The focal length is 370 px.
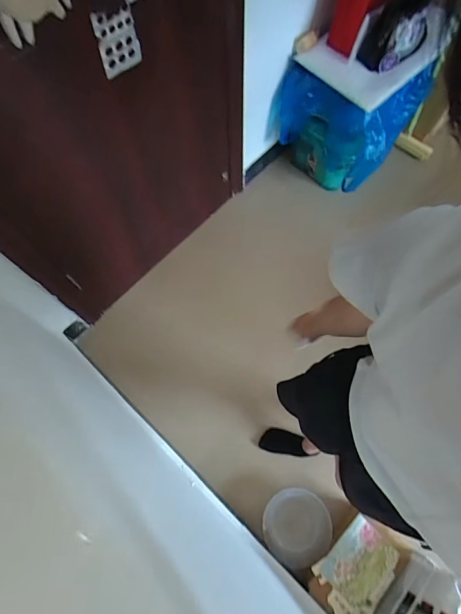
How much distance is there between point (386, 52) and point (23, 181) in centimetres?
125.4

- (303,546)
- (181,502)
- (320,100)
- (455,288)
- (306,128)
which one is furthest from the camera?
(306,128)

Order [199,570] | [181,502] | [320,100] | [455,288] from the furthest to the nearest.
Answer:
[320,100], [181,502], [199,570], [455,288]

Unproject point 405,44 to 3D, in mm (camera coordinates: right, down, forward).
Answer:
(594, -892, 1242)

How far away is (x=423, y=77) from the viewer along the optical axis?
137.2cm

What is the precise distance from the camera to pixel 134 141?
123.5 centimetres

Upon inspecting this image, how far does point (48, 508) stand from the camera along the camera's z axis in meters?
0.719

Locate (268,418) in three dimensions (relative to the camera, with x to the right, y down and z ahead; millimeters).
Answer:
(144, 424, 1395)

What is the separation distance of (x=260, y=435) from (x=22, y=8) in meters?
1.314

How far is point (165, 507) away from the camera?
3.138ft

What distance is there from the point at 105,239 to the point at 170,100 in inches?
24.49

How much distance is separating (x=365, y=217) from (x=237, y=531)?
1532 millimetres

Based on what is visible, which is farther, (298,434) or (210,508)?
(298,434)

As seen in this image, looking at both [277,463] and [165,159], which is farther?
[165,159]

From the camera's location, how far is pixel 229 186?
169.4 cm

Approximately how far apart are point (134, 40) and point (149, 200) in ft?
2.321

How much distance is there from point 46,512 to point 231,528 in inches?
21.78

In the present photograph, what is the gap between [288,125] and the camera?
5.037 ft

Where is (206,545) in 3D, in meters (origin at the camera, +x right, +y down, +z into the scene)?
(-0.061, 0.601, 0.920)

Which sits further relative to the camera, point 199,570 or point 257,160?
point 257,160

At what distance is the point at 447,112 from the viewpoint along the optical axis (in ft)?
5.303

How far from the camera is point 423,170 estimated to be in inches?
70.47

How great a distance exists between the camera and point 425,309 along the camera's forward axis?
0.262 m
